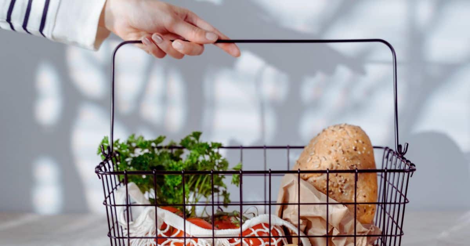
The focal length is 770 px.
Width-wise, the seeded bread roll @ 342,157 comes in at eight centimetres.
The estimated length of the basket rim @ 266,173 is thirty-three centimetres.
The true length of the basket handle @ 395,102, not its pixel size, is thirty-one centimetres.
